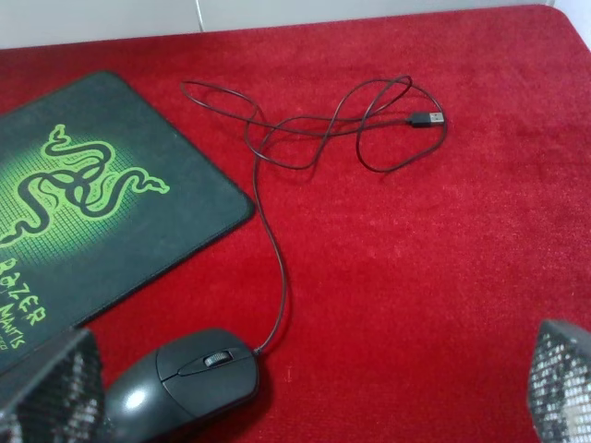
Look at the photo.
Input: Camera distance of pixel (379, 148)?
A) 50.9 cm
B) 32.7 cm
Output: A
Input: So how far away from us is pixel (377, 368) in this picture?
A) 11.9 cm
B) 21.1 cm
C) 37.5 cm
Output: C
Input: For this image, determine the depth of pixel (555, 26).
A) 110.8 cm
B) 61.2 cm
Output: B
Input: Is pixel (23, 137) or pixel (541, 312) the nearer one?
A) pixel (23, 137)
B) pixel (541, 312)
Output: B
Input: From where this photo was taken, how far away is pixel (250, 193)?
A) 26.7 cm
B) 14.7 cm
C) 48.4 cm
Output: C
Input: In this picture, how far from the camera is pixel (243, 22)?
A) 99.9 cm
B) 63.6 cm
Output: B
